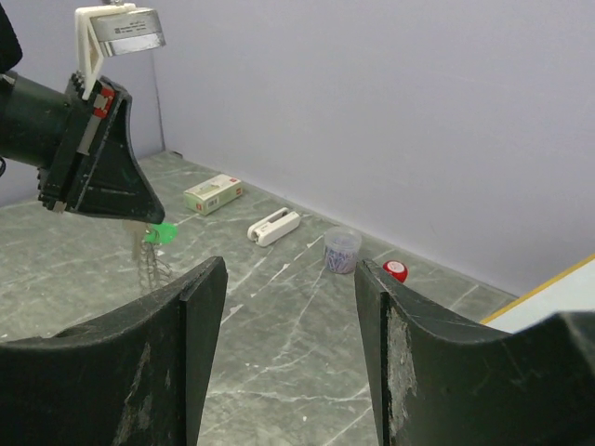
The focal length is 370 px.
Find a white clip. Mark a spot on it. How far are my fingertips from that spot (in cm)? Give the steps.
Where the fingertips would meet: pixel (296, 261), depth: about 14.9 cm
White clip: pixel (282, 222), depth: about 65.9 cm
Forward = object depth - fingertip depth = 65.9 - 14.9 = 51.0 cm
Right of the fingertips: about -3.7 cm
Down from the fingertips: about -1.3 cm
Straight-line distance = sqrt(forward^2 + right^2 + down^2) = sqrt(51.0^2 + (-3.7)^2 + (-1.3)^2) = 51.2 cm
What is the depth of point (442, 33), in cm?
50.7
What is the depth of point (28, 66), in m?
0.642
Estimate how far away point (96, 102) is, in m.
0.244
